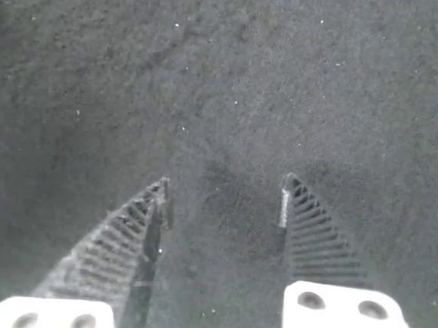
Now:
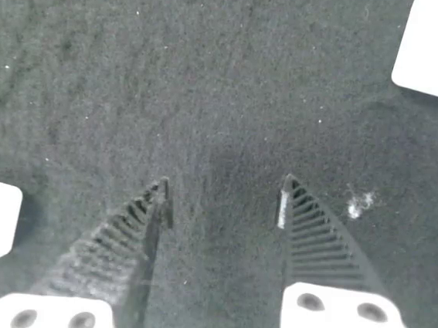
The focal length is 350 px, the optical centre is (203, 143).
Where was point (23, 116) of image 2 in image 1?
[174, 78]
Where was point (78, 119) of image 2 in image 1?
[226, 101]
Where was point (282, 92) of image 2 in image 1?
[430, 149]
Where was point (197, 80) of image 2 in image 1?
[355, 108]
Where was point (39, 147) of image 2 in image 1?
[178, 114]
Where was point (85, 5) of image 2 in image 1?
out of view
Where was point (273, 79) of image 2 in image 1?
[426, 135]
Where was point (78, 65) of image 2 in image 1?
[246, 50]
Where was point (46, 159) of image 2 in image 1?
[181, 128]
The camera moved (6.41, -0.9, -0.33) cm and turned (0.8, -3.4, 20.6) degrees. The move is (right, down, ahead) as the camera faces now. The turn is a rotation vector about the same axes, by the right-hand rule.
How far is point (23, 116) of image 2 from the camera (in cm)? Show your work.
Same point in image 1: (174, 78)
Lens distortion: small
With the camera's turn undone = (174, 78) rotated by (-0.8, 3.4, -20.6) degrees = (174, 94)
Parallax in x = 174 − 23 = 151 px
Pixels from centre = 174 − 203 = -29 px
Depth = (focal length × move right − pixels from centre × move ahead) ÷ parallax = (350 × 6.41 − (-29) × (-0.33)) ÷ 151 = (2243.5 − 9.57) ÷ 151 = 2233.93 ÷ 151 = 14.8 cm
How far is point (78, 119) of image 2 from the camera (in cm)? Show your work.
Same point in image 1: (226, 101)
Lens distortion: small
With the camera's turn undone = (226, 101) rotated by (-0.8, 3.4, -20.6) degrees = (231, 97)
Parallax in x = 231 − 78 = 153 px
Pixels from centre = 231 − 203 = 28 px
Depth = (focal length × move right − pixels from centre × move ahead) ÷ parallax = (350 × 6.41 − 28 × (-0.33)) ÷ 153 = (2243.5 − (-9.24)) ÷ 153 = 2252.74 ÷ 153 = 14.7 cm
